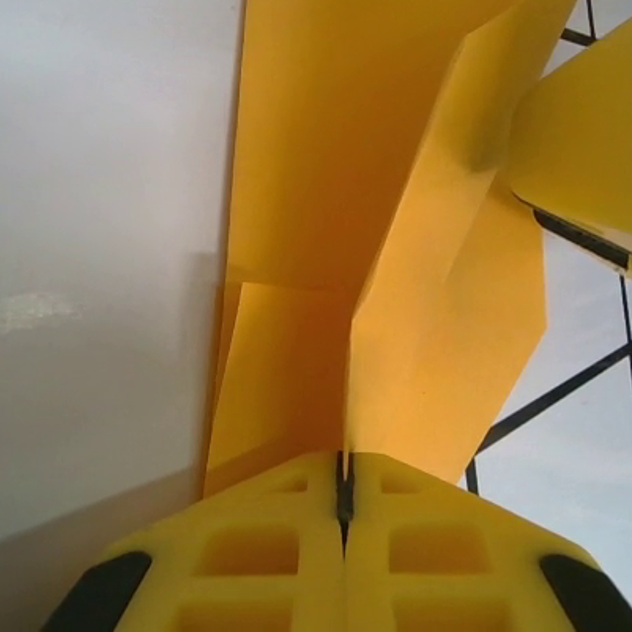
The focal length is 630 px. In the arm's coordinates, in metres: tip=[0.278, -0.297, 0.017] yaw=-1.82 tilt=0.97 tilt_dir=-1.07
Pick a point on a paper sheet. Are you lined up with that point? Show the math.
Paper sheet: pixel (355, 112)
Spot straight below the gripper: (302, 475)
Gap right in the image ≈ 0.009 m
Gap up in the image ≈ 0.063 m
Image right, in the arm's axes = (cos(yaw), sin(yaw)) = (cos(-1.82), sin(-1.82)) = (-0.247, -0.969)
Image up, in the arm's axes = (-sin(yaw), cos(yaw)) = (0.969, -0.247)
Move = gap right × image right + gap up × image up = 0.009 × (-0.247, -0.969) + 0.063 × (0.969, -0.247) = (0.059, -0.024) m
New position = tip + move = (0.278, -0.297) + (0.059, -0.024) = (0.337, -0.321) m
Distance to move = √(0.059² + (-0.024)²) = 0.064 m
Lined up (within 0.02 m)? 0.064 ≥ 0.02, so no
